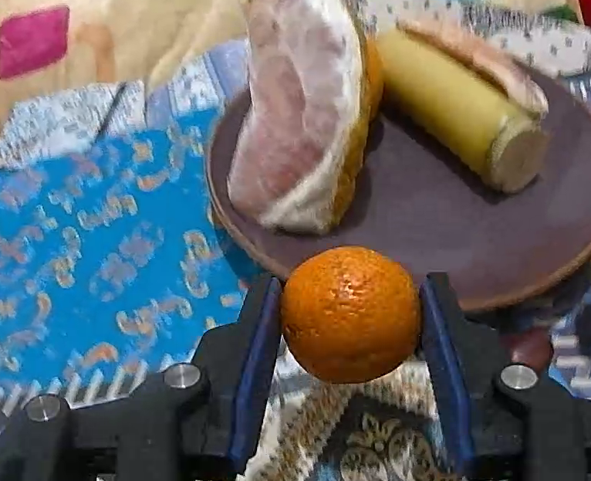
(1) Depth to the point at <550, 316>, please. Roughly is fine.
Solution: Around 0.16 m.
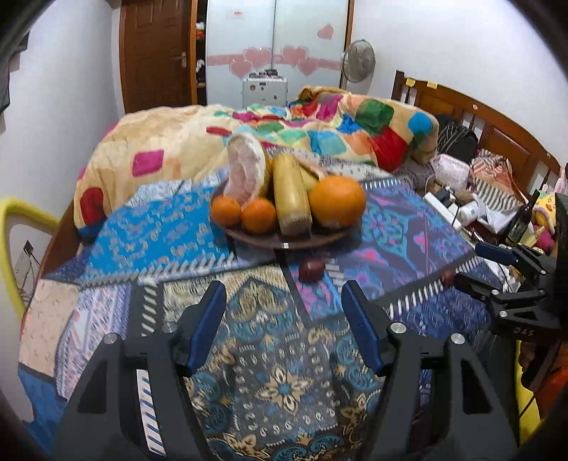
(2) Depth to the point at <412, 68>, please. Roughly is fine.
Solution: Around 1.09 m.
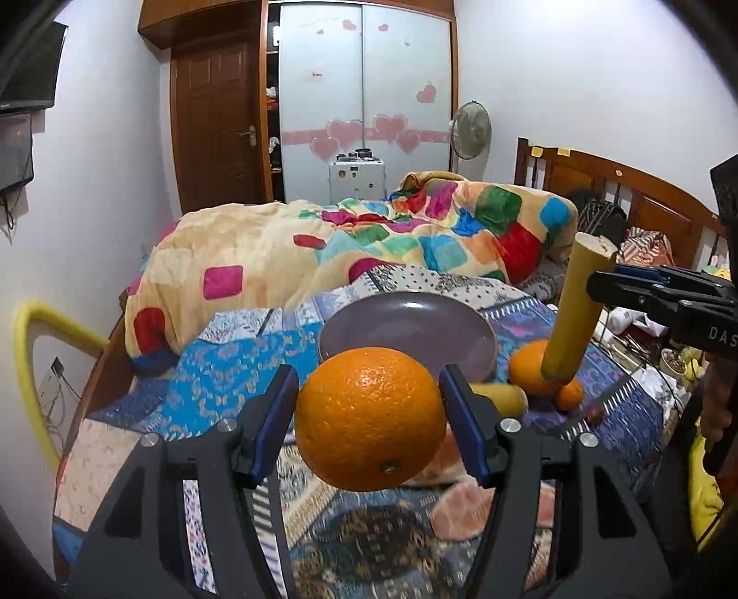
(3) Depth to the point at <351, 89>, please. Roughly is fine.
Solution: Around 1.65 m.
